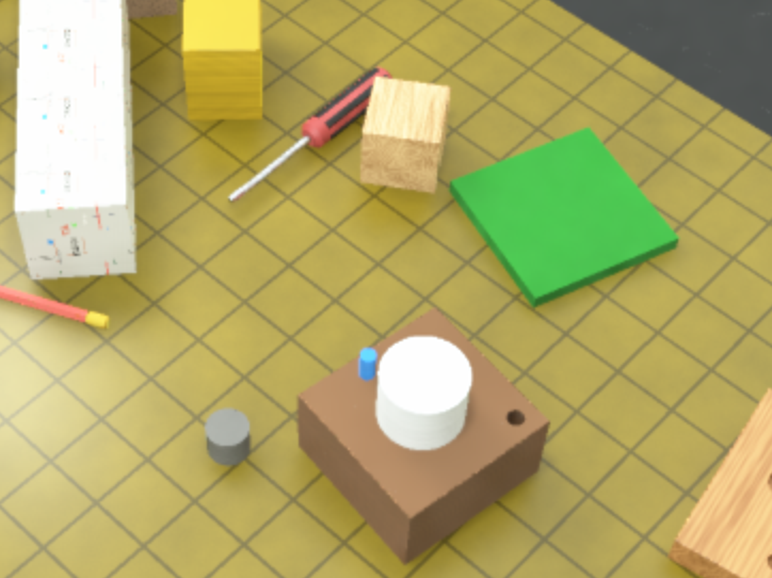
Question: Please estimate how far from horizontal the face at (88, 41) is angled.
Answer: about 0 deg

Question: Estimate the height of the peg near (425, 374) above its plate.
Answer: about 3 cm

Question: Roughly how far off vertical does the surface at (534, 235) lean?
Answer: about 90 deg

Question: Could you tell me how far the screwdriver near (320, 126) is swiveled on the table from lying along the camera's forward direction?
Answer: about 38 deg

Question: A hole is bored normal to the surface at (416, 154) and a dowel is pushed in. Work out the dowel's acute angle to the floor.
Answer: about 0 deg

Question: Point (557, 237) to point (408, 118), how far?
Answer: about 11 cm

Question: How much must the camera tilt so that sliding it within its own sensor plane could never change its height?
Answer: about 37 deg

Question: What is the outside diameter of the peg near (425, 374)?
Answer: about 5 cm

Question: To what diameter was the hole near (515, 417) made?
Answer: about 1 cm

